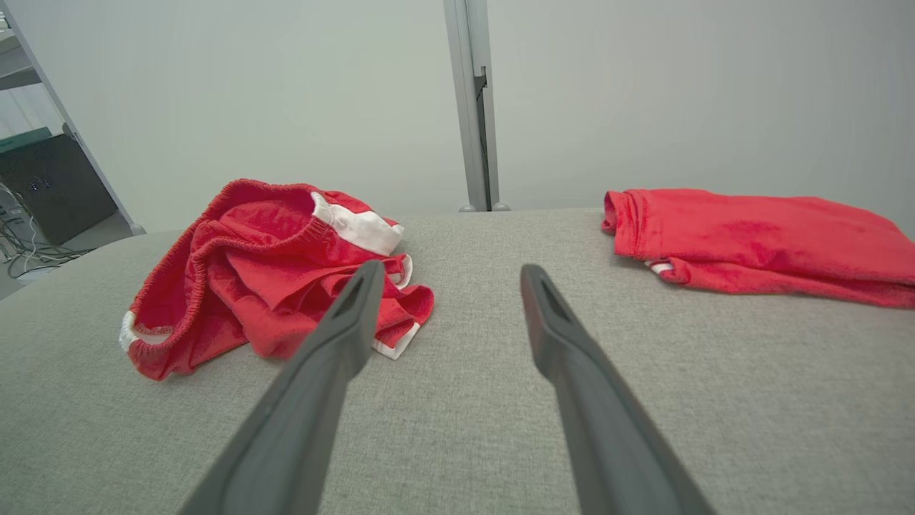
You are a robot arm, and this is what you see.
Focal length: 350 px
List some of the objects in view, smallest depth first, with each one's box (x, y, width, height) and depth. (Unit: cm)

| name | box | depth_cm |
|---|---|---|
| folded red cloth | [120, 180, 313, 200] | 24.2 |
| folded red cloth | [602, 189, 313, 119] | 27.0 |

